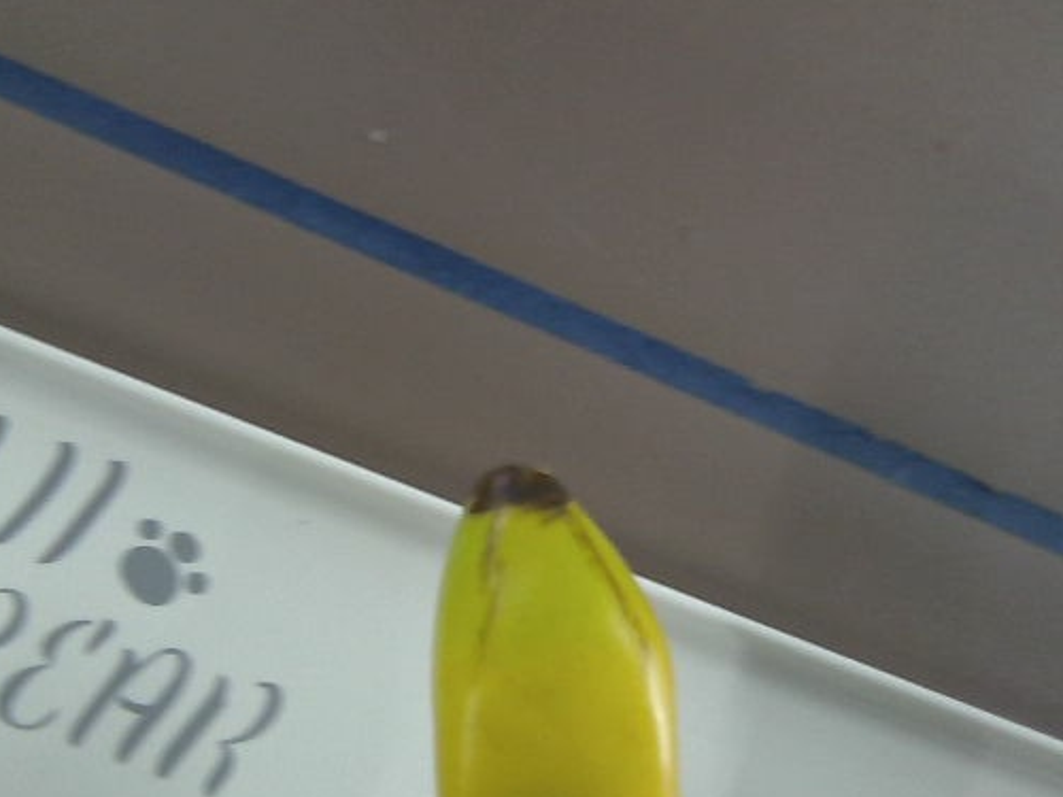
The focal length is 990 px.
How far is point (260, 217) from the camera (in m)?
0.24
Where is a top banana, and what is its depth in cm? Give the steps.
Position in the image: (555, 700)
Opposite edges: (437, 712), (672, 700)
Apparent size = sqrt((672 - 437)^2 + (712 - 700)^2) = 235 px
True size: about 3.3 cm
Depth = focal length * true size / apparent size = 990 * 3.3 / 235 = 13.9 cm
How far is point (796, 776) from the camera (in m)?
0.24
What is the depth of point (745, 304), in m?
0.25
